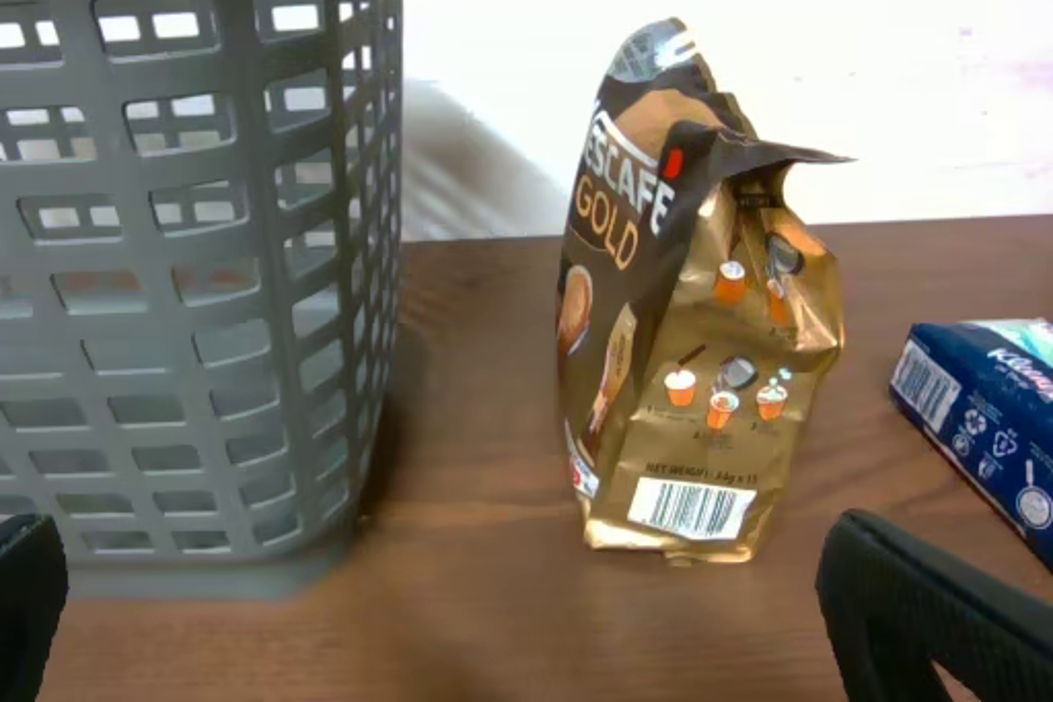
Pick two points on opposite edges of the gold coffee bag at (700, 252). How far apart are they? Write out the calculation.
Actual span ≈ 24.7 cm
Edges: (700, 58), (700, 558)
Apparent span = 558 - 58 = 500 px
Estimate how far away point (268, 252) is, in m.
0.192
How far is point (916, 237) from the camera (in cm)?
57.9
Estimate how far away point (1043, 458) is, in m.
0.284
